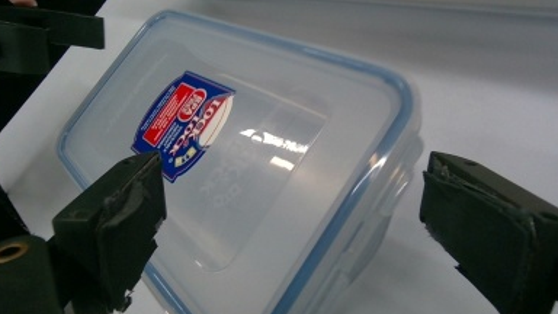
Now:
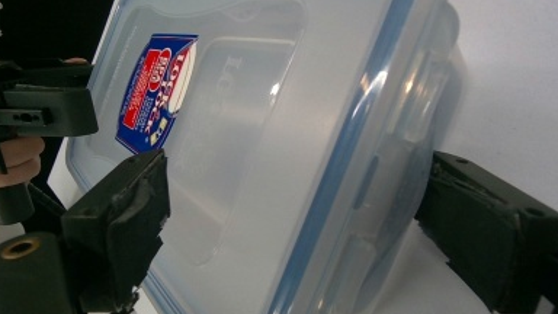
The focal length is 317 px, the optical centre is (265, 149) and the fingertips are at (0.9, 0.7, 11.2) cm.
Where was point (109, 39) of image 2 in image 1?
[128, 52]
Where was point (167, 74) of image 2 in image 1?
[200, 112]
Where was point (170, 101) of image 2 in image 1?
[201, 135]
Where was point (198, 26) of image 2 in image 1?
[236, 83]
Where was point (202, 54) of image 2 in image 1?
[238, 108]
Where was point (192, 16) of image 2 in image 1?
[231, 72]
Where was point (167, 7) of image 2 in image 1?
[204, 53]
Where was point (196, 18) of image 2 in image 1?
[235, 75]
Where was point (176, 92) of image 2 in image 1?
[209, 130]
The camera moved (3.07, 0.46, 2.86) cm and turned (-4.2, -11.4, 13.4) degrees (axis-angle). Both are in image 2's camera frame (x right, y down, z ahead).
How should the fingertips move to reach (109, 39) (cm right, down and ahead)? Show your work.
In image 1: (128, 52)
Lens distortion: small
Without the rotation = (128, 52) rotated by (4.2, 11.4, -13.4) degrees = (175, 60)
Shift in x = 175 - 109 = 66 px
Pixels from centre = 175 - 265 = -90 px
Depth = (focal length * move right - pixels from centre * move ahead) / shift = (317 * 3.07 - (-90) * 2.86) / 66 = (973.19 - (-257.4)) / 66 = 1230.59 / 66 = 18.6 cm
Right of the camera = (x - centre x) * depth / focal length = (109 - 265) * 18.6 / 317 = -9.2 cm
Down from the camera = (y - centre y) * depth / focal length = (39 - 149) * 18.6 / 317 = -6.5 cm
From the fingertips = (right, down, depth) - fingertips = (-9.2, -6.5, 18.6) - (0.9, 0.7, 11.2) = (-10.1, -7.2, 7.4) cm
Between the fingers? no
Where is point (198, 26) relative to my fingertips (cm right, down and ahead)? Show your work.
In image 1: (236, 83)
Lens distortion: small
Without the rotation = (236, 83) rotated by (4.2, 11.4, -13.4) degrees = (281, 60)
Shift in x = 281 - 198 = 83 px
Pixels from centre = 281 - 265 = 16 px
Depth = (focal length * move right - pixels from centre * move ahead) / shift = (317 * 3.07 - 16 * 2.86) / 83 = (973.19 - 45.76) / 83 = 927.43 / 83 = 11.2 cm
Right of the camera = (x - centre x) * depth / focal length = (198 - 265) * 11.2 / 317 = -2.4 cm
Down from the camera = (y - centre y) * depth / focal length = (26 - 149) * 11.2 / 317 = -4.3 cm
From the fingertips = (right, down, depth) - fingertips = (-2.4, -4.3, 11.2) - (0.9, 0.7, 11.2) = (-3.3, -5.0, 0.0) cm
Between the fingers? no
